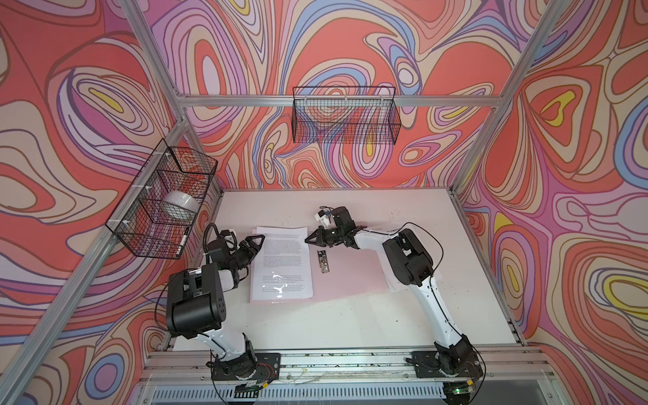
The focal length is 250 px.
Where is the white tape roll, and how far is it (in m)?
(181, 205), 0.747 m
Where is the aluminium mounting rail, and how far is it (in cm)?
(161, 367), 75.5 cm
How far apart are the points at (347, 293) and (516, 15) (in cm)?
103.8
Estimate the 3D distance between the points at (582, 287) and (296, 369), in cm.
81.6
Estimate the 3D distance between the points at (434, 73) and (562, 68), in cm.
34.8
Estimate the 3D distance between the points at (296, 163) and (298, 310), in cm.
64.9
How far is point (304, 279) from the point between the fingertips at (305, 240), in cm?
17.0
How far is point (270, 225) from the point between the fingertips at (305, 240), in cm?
17.7
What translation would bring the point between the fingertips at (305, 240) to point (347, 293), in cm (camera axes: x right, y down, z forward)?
16.2, 18.0, -11.3
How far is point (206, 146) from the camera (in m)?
1.07
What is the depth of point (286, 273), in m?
0.91
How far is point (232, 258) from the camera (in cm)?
81.2
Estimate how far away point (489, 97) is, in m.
0.93
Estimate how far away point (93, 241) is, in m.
0.59
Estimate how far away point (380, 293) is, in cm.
89.3
